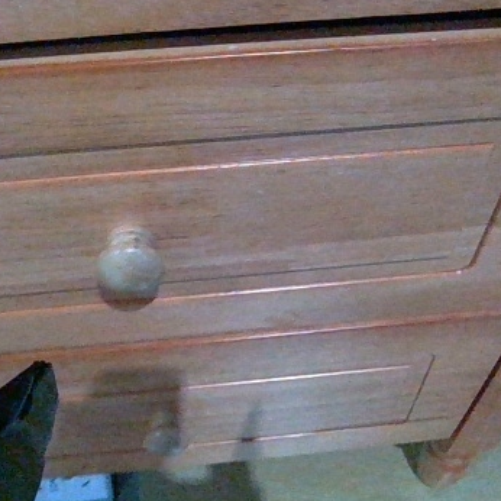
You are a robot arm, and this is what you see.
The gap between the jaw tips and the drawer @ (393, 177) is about 12.7 centimeters.
